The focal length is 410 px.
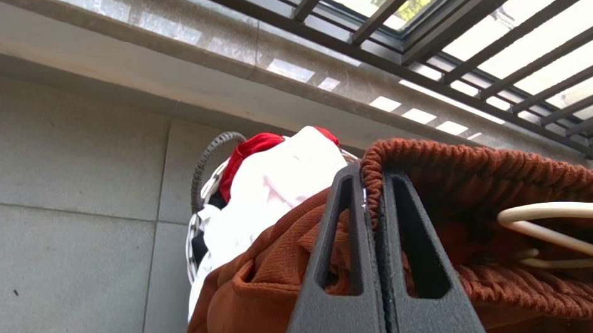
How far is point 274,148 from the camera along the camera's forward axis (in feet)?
1.990

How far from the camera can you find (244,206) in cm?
58.2

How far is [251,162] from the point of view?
0.601m

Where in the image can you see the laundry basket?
(207,156)

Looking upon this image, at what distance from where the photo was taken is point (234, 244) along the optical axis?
55.4cm

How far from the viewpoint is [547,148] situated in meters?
1.322

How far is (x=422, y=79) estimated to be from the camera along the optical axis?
3.455ft
